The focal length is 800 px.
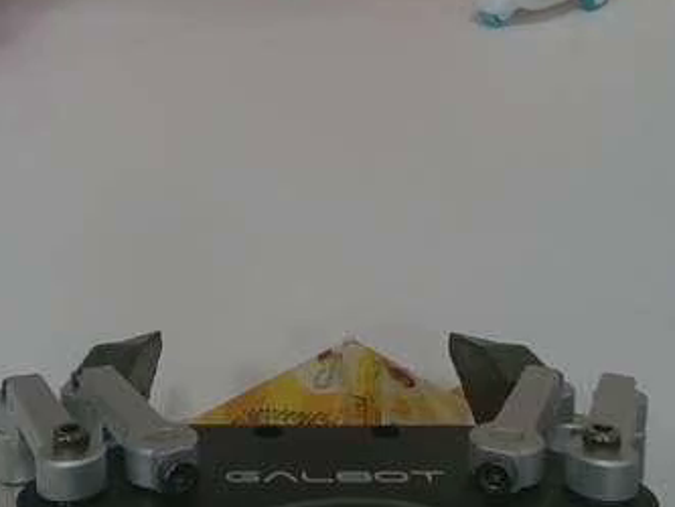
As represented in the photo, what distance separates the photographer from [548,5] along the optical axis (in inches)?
17.33

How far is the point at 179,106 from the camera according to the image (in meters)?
0.373

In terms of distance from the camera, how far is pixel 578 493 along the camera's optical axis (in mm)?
134

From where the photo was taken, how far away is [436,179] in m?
0.337

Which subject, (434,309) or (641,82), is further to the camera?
(641,82)

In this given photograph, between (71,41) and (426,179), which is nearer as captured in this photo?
(426,179)

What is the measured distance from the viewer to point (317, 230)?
12.25 inches

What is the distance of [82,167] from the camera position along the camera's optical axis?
1.101 feet

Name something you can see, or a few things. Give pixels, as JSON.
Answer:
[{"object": "yellow snack packet", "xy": [335, 386]}]

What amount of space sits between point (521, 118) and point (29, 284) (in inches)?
9.04

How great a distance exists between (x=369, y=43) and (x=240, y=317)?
20.5 centimetres

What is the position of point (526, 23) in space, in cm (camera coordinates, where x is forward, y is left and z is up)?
(44.4, -10.6, 13.0)

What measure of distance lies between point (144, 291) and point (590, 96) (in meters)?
0.236

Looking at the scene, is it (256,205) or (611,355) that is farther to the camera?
(256,205)

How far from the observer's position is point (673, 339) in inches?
10.89

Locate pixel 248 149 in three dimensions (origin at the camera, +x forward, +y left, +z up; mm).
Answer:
(349, 40, 47)

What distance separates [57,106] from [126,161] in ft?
0.201

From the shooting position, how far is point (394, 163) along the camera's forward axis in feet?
1.130
